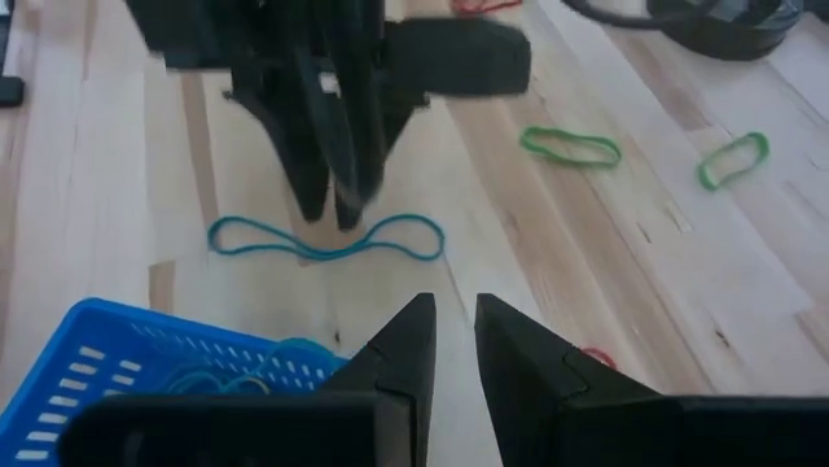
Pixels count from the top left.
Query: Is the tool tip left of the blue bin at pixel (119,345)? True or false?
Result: False
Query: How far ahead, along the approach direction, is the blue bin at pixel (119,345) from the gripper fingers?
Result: Roughly 7.5 cm ahead of the tips.
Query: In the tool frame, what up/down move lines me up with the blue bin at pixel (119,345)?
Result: Move the gripper 6.5 cm down.
